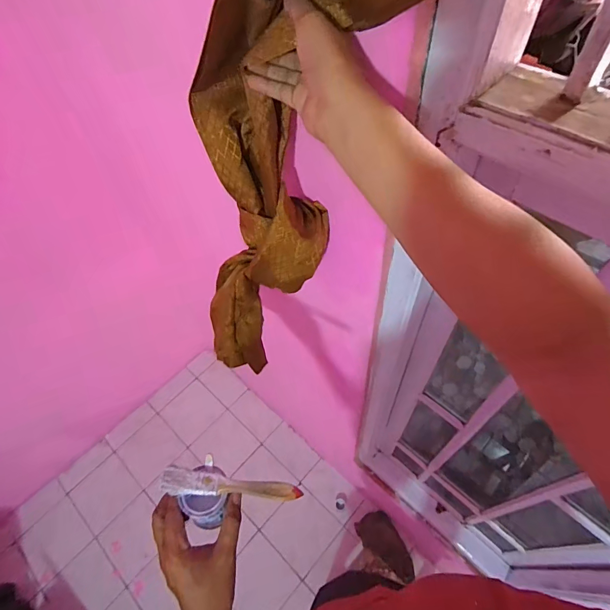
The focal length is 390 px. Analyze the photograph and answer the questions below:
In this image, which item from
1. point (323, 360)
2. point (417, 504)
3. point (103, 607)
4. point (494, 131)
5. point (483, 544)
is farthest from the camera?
point (103, 607)

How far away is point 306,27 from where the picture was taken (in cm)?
31.7

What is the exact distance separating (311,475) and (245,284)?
1.847 meters

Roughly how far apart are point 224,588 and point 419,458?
116.8 centimetres

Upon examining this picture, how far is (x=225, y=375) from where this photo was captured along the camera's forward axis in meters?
2.473

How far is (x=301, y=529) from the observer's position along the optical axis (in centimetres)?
205.6

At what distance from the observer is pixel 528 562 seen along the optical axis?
136.9cm

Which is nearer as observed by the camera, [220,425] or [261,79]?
[261,79]

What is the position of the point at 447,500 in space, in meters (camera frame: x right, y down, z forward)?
(0.558, 0.769, 1.547)

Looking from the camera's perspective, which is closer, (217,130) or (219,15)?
(219,15)

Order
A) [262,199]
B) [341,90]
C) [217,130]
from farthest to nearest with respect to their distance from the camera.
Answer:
[262,199] > [217,130] > [341,90]

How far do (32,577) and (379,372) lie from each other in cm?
237.7

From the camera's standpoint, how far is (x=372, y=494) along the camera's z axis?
2.060 m

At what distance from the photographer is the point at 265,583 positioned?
6.369 ft

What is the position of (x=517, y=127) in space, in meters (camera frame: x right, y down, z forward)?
(0.190, -0.159, 0.354)

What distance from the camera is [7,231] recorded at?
5.268 feet

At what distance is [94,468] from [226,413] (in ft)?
2.646

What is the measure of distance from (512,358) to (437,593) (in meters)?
0.367

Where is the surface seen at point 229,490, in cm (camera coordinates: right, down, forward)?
(-8.6, 21.2, 45.0)

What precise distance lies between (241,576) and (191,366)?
1223mm

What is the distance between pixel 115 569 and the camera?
207.7 centimetres

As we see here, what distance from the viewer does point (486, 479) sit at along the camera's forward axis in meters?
1.819

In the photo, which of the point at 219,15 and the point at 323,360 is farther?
the point at 323,360
